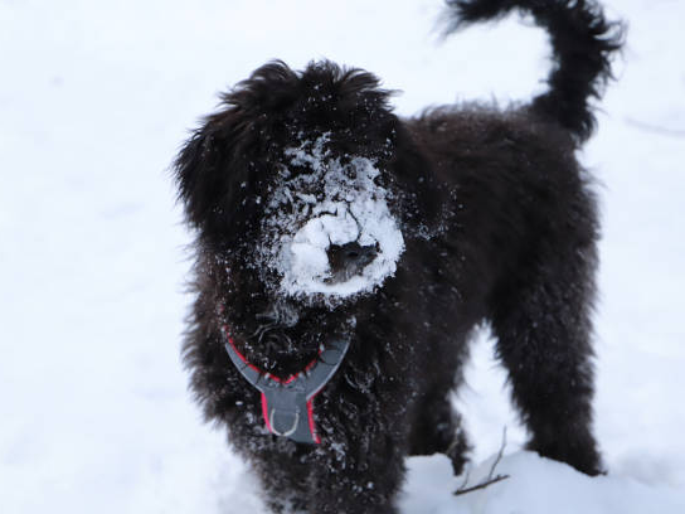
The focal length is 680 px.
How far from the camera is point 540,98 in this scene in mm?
3467

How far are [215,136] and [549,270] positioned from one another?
5.41ft

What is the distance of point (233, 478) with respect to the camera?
3222mm

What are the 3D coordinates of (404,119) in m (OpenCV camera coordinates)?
(0.29, -0.64, 3.15)

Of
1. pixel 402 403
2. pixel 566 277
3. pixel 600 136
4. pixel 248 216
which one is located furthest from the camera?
pixel 600 136

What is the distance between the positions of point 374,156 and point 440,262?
2.53ft

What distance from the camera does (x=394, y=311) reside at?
249cm

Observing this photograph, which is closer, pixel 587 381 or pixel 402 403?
pixel 402 403

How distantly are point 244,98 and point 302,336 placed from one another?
82 cm

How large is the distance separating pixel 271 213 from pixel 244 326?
1.45ft

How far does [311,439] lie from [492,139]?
1.53 m

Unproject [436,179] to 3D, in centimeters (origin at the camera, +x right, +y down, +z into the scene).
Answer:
(34, -28, 247)

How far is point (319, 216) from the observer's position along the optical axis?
6.45 feet

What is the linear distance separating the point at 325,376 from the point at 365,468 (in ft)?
1.34

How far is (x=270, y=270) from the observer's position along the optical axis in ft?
7.12

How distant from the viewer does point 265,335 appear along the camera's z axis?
92.0 inches

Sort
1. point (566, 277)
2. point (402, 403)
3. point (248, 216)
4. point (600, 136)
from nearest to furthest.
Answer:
point (248, 216)
point (402, 403)
point (566, 277)
point (600, 136)

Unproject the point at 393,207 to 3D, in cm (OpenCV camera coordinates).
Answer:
(17, -17, 228)

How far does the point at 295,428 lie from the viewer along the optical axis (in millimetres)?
2429

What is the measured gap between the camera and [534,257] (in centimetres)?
310

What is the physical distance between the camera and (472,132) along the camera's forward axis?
3.04 metres

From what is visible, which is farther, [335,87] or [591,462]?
[591,462]

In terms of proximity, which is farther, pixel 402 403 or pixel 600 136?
pixel 600 136
